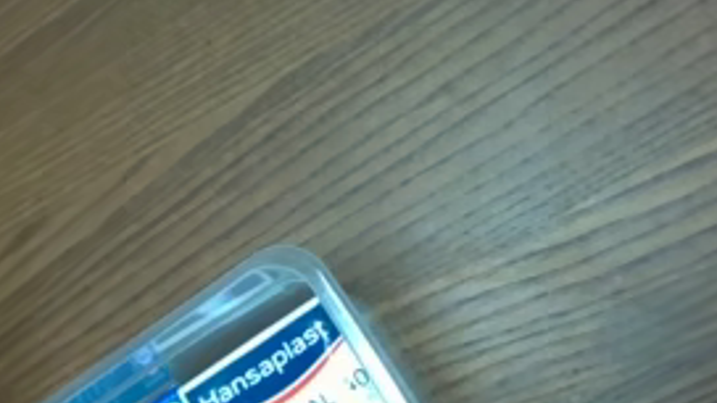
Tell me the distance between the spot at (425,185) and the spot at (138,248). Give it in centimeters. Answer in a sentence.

Measured point to point, the spot at (425,185) and the spot at (138,248) are 14.7 cm apart.

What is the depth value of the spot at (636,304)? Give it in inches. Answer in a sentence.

The camera sees the spot at (636,304) at a depth of 14.2 in.

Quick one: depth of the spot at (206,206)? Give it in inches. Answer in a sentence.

The spot at (206,206) sits 16.4 in from the camera.

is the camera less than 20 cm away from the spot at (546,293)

No

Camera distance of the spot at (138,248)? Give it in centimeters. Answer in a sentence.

The camera sees the spot at (138,248) at a depth of 42.2 cm.

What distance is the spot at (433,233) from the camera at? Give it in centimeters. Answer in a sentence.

Measured from the camera, the spot at (433,233) is 38.6 cm away.

